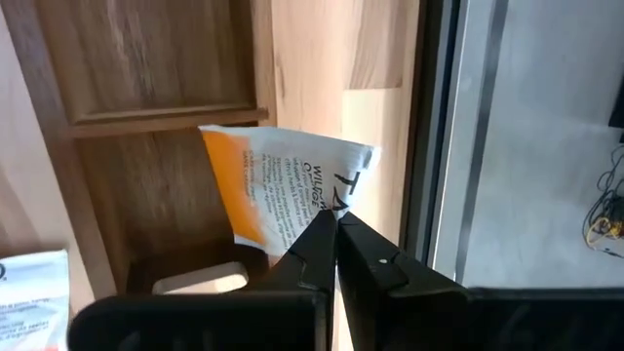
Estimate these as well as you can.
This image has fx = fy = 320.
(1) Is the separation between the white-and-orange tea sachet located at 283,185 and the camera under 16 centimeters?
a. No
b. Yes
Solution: b
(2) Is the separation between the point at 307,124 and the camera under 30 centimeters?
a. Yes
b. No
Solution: a
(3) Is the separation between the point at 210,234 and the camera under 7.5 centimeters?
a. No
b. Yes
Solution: a
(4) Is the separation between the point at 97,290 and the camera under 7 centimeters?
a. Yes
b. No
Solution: b
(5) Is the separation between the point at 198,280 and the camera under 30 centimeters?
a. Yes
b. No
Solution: a
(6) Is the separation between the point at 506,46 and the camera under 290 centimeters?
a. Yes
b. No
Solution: a
